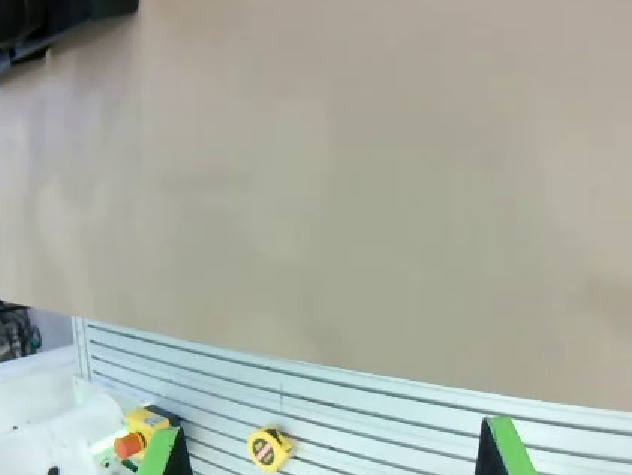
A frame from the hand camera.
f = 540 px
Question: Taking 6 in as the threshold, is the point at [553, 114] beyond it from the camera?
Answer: Yes.

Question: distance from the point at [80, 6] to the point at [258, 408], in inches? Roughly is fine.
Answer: 22

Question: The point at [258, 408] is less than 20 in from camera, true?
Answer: No.

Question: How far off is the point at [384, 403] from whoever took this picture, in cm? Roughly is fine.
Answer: 60

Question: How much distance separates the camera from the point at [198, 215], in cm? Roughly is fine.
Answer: 55

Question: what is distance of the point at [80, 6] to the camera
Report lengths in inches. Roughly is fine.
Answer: 21

